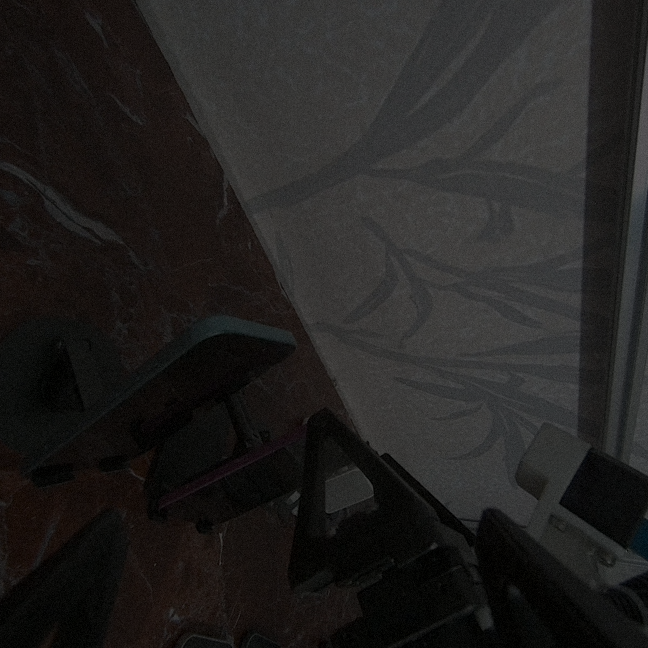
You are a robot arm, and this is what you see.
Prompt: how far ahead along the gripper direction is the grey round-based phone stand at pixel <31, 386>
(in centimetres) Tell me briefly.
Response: Roughly 12.7 centimeters.

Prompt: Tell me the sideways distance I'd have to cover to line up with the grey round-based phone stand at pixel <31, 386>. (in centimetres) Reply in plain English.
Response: Roughly 16.5 centimeters to the left for the grey round-based phone stand at pixel <31, 386>.

